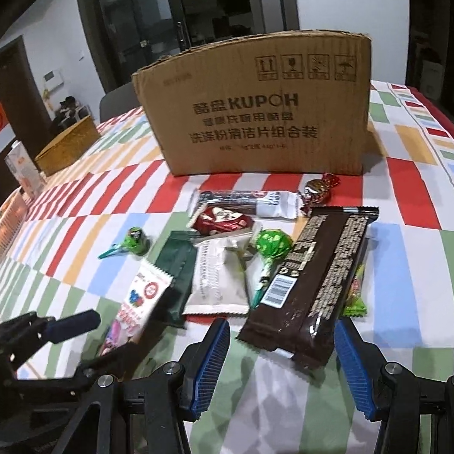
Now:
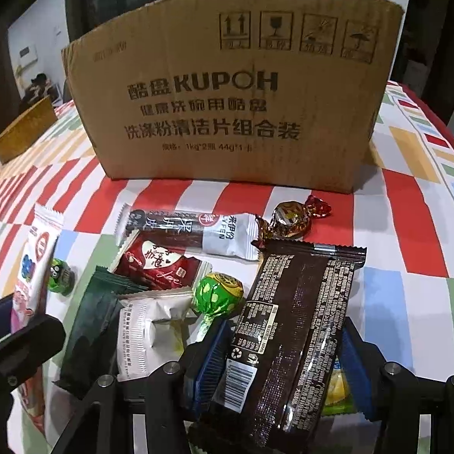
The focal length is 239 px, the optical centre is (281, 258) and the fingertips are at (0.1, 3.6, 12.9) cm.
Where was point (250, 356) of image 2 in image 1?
[293, 272]
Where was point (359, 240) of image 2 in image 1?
[367, 204]
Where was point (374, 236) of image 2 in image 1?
[378, 202]
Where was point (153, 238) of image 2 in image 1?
[220, 206]
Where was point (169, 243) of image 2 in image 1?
[232, 209]
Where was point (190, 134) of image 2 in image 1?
[241, 138]
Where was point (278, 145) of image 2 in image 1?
[303, 142]
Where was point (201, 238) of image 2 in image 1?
[255, 206]
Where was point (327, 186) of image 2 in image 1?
[342, 170]
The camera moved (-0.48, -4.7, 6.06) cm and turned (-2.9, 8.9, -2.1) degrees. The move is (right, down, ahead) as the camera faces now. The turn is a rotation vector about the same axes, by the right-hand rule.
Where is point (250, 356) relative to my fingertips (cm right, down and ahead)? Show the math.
In image 1: (293, 272)
Lens distortion: too large to triangulate
Depth by eye ≈ 10.3 cm
Right of the camera ≈ -1.4 cm
Down from the camera ≈ 4.6 cm
From the fingertips = (right, down, depth) - fingertips = (-1.4, 4.6, 10.3) - (0.1, 3.6, 12.9) = (-1.5, 1.0, -2.6) cm
Between the fingers? maybe
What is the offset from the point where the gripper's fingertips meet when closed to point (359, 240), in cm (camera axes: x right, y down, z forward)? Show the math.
In image 1: (367, 204)
Lens distortion: small
Corrected for the turn = (367, 204) rotated by (2.9, -8.9, 2.1) degrees = (330, 196)
Disparity in y = 196 - 240 = -44 px
Pixels from centre = 196 - 258 = -62 px
Depth = (focal length × move down - pixels from centre × move ahead) / disparity = (239 × (-4.7) - (-62) × 6.06) / (-44) = (-1123.3 - (-375.72)) / (-44) = -747.58 / (-44) = 17.0 cm
Right of the camera ≈ 5.7 cm
Down from the camera ≈ -1.3 cm
From the fingertips = (right, down, depth) - fingertips = (5.7, -1.3, 17.0) - (0.1, 3.6, 12.9) = (5.6, -4.9, 4.1) cm
Between the fingers? no
